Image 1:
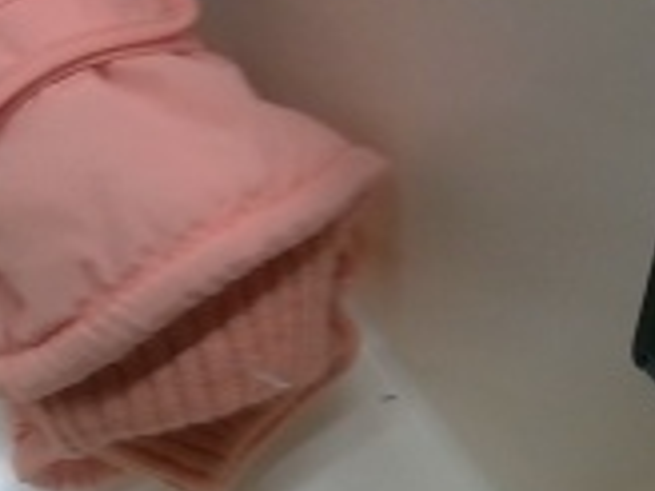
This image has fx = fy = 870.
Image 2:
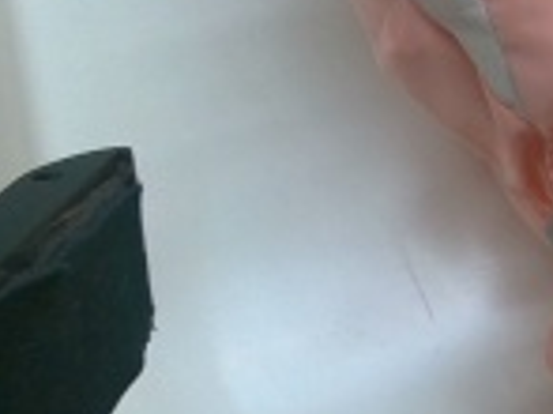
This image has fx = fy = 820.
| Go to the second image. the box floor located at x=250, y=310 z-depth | 20.6 centimeters |
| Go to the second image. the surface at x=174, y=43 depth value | 23.3 centimeters |
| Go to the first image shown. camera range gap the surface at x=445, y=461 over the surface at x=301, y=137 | 6.8 centimeters |
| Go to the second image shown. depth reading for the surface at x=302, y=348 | 20.1 centimeters |
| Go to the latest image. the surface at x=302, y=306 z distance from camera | 20.4 centimeters |
